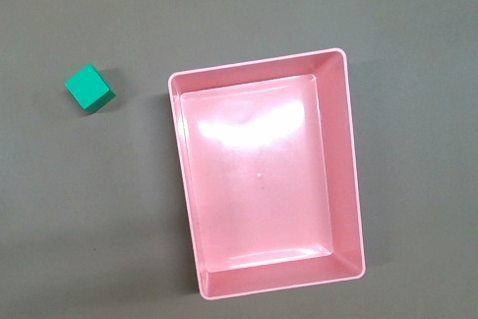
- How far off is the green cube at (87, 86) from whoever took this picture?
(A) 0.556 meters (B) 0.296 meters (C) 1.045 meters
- (A)
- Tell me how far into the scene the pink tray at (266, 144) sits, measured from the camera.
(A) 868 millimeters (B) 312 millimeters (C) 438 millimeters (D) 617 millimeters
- (D)
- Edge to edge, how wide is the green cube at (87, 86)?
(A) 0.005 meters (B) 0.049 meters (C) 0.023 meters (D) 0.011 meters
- (B)
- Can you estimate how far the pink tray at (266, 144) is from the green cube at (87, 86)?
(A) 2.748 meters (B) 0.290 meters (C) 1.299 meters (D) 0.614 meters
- (B)
